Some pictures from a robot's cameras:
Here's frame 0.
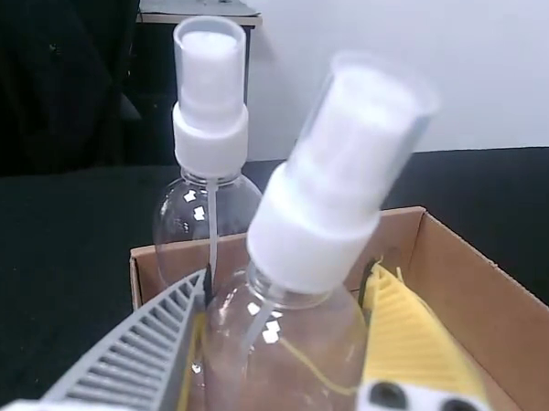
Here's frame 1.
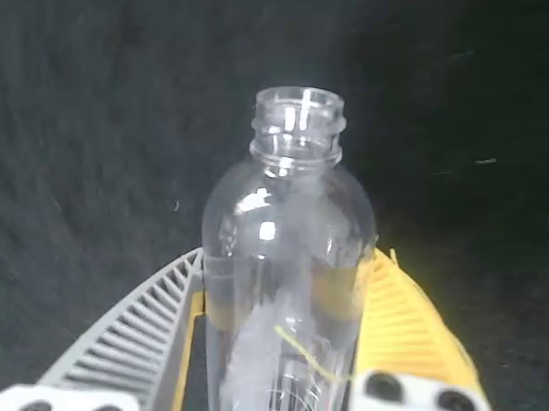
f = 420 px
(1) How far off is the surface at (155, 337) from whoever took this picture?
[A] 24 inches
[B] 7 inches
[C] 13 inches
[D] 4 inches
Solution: D
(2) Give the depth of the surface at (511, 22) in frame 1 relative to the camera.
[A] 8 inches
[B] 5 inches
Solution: B
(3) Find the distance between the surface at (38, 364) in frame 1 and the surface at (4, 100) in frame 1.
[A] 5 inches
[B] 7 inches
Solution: A
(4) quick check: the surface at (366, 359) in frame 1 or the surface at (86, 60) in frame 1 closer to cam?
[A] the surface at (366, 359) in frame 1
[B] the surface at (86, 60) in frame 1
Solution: A
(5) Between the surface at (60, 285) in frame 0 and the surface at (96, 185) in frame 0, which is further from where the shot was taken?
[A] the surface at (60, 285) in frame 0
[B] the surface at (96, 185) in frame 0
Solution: B
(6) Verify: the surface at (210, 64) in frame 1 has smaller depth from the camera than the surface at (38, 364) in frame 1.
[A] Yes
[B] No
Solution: A
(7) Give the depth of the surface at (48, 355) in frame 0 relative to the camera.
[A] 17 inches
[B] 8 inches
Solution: B
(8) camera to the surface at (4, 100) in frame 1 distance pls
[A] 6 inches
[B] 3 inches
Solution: A
